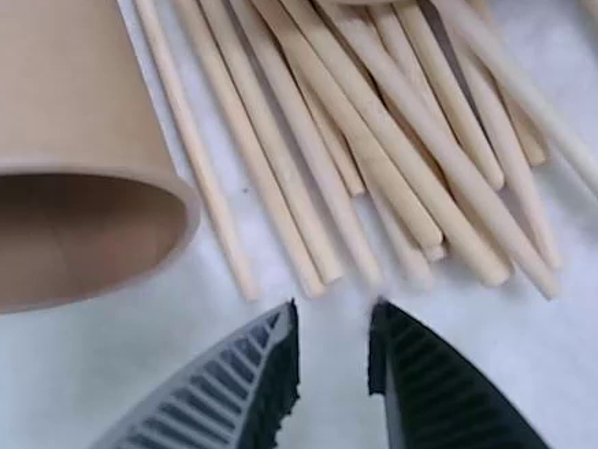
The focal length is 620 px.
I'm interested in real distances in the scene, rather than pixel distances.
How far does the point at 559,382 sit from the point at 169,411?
8.3cm

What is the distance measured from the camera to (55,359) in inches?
6.95

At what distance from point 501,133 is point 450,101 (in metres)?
0.014

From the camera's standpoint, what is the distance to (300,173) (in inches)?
6.22

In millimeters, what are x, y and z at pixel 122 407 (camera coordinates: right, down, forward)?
(-46, 48, 167)

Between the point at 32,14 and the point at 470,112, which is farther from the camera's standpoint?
the point at 470,112

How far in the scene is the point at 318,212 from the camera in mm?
155

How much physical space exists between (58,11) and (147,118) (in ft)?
0.079

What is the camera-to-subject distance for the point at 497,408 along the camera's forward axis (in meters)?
0.096

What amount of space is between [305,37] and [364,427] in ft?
0.315

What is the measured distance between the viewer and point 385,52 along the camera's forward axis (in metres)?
0.147

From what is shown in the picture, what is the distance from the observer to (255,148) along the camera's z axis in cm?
15.9

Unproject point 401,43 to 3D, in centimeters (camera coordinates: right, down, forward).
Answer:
(2.5, -4.4, 14.6)

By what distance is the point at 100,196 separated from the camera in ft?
0.508

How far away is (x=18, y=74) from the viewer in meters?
0.103

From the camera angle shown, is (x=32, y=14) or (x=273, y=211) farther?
(x=273, y=211)

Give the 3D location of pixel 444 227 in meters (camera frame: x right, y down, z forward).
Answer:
(0.033, 0.001, 0.139)

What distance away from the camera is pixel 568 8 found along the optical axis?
5.40 inches

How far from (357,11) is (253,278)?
0.071 meters

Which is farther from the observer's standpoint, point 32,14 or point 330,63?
point 330,63
